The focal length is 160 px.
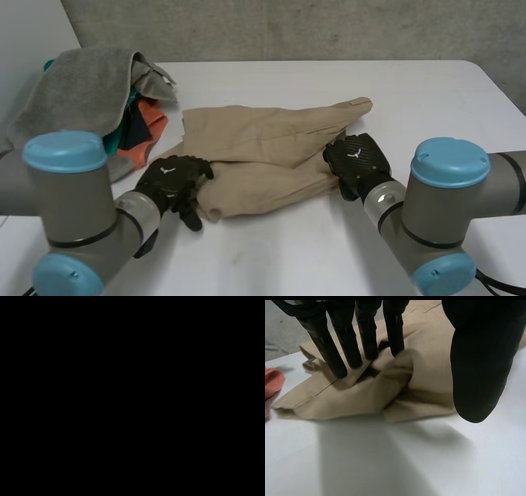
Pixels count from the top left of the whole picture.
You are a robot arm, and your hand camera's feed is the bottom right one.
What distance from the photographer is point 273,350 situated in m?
0.537

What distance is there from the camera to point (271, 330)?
514 millimetres

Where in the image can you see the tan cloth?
(347, 398)

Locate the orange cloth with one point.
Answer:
(271, 381)

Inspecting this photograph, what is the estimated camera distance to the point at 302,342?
22.34 inches

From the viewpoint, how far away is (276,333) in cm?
52.2
